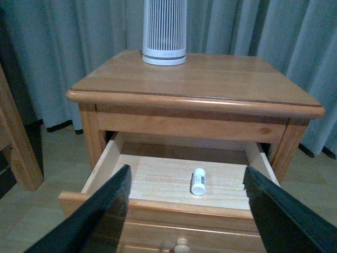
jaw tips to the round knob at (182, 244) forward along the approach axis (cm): 11.0
